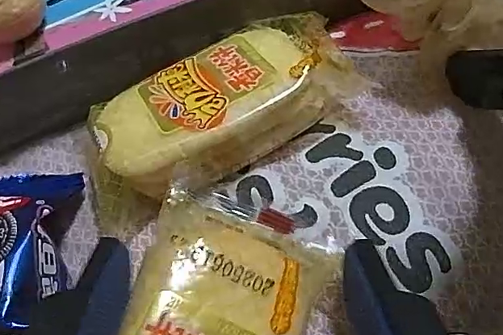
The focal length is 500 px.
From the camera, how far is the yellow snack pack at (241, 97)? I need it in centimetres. 15.3 cm
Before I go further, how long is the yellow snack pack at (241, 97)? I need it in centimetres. 8.6 cm
